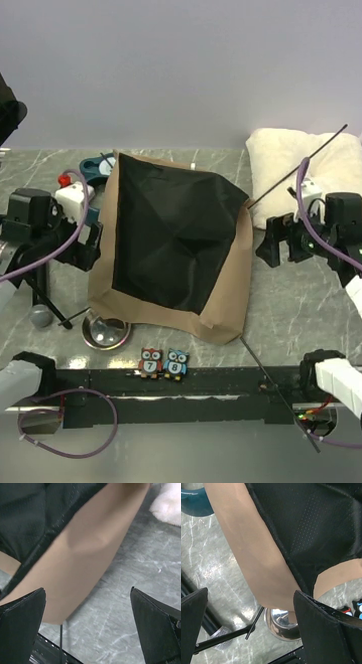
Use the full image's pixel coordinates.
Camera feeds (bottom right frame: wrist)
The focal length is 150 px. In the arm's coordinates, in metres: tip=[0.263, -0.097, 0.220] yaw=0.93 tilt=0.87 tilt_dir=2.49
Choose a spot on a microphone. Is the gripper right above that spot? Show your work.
Microphone: pixel (213, 625)
Where the gripper would land: (253, 580)
Gap right in the image ≈ -0.089 m
Gap up in the image ≈ -0.101 m
Image right, in the arm's axes = (cos(yaw), sin(yaw)) = (cos(0.93), sin(0.93)) = (0.598, 0.802)
Image up, in the arm's axes = (-sin(yaw), cos(yaw)) = (-0.802, 0.598)
Move = gap right × image right + gap up × image up = -0.089 × (0.598, 0.802) + (-0.101) × (-0.802, 0.598) = (0.028, -0.132) m
Target = tip + move = (0.263, -0.097) + (0.028, -0.132) = (0.291, -0.229) m
Distance to move = √(0.028² + (-0.132)²) = 0.135 m
Lined up (within 0.02 m)? 0.135 ≥ 0.02, so no
